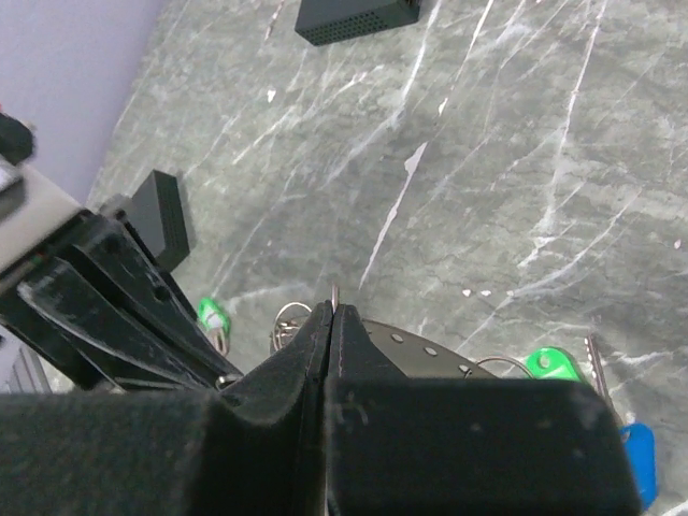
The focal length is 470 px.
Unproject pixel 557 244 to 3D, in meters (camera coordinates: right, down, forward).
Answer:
(0.104, -0.007, 0.224)

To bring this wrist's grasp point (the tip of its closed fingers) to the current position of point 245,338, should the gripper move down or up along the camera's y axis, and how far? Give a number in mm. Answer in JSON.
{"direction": "down", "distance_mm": 44}

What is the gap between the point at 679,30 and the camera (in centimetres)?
20.7

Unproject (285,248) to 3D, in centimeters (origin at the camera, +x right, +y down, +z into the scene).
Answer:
(-4.4, -0.7, 35.4)

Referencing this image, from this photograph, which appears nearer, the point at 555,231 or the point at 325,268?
the point at 555,231

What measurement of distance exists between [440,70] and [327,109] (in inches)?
3.80

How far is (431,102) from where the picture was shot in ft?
0.957

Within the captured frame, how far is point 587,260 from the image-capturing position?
0.214m

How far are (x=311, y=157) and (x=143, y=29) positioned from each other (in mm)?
437

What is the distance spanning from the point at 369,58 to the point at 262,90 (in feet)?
0.401

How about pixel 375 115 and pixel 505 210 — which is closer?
pixel 505 210

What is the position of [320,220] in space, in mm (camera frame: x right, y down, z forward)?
(-16, -27, 335)

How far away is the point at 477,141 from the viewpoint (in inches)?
10.40

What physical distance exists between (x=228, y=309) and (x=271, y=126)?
158 millimetres

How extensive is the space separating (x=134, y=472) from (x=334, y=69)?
14.39 inches

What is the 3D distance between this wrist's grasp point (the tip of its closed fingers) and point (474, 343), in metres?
0.119

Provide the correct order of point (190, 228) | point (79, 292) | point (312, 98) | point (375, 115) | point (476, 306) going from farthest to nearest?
point (190, 228) > point (312, 98) > point (375, 115) > point (476, 306) > point (79, 292)

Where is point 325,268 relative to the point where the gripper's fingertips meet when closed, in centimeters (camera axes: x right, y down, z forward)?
(-1.1, -1.1, 17.4)

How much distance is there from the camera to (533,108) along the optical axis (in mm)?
246

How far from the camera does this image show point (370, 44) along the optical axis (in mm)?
339

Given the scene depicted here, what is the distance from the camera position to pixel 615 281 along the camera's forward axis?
0.204 m

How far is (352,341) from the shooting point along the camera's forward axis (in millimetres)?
106

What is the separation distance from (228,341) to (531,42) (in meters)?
0.298

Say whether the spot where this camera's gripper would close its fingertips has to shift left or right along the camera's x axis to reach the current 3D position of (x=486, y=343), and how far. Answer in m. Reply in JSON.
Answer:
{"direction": "right", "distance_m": 0.075}

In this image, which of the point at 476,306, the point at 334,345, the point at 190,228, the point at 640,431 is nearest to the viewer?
the point at 334,345

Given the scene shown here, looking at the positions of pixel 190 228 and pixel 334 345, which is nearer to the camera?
pixel 334 345

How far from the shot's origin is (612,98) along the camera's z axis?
0.723 ft
